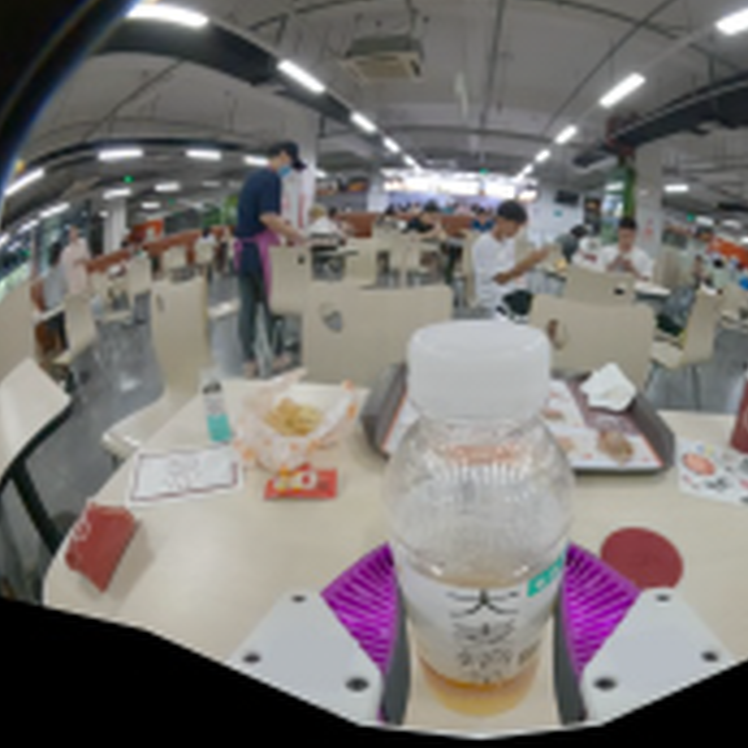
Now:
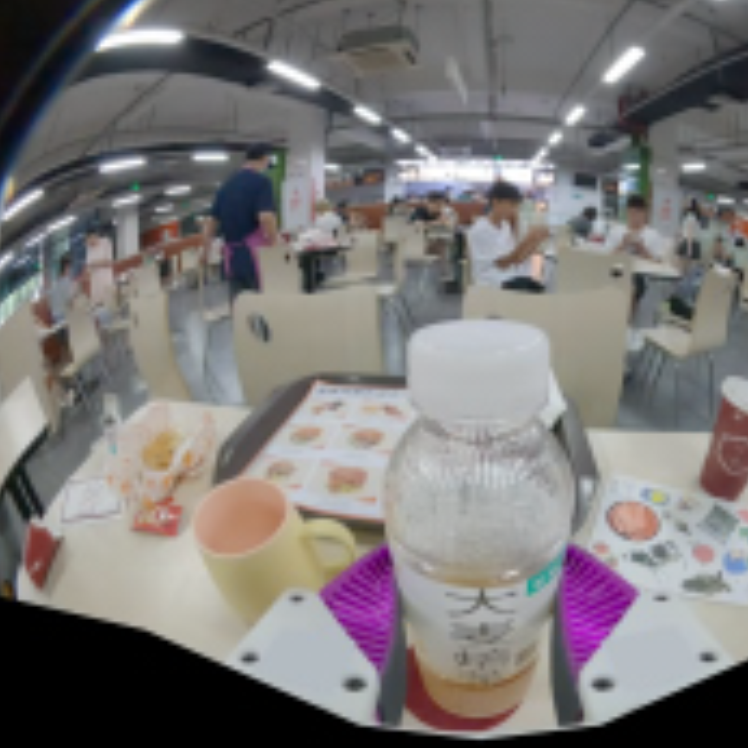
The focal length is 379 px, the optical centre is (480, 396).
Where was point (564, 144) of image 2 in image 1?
[549, 162]
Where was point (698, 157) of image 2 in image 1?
[681, 179]
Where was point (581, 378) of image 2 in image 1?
hidden
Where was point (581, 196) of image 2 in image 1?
[562, 213]
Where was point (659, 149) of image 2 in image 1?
[644, 170]
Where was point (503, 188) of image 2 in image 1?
[509, 205]
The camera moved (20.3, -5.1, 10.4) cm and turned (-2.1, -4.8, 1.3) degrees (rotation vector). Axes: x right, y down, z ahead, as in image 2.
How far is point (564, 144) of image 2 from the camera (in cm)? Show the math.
Match in image 1: (549, 162)
Lens distortion: too large to triangulate
Estimated depth ~ 646.7 cm
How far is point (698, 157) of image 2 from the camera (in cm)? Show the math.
Match in image 1: (681, 179)
Lens distortion: too large to triangulate
Estimated depth ~ 535.5 cm
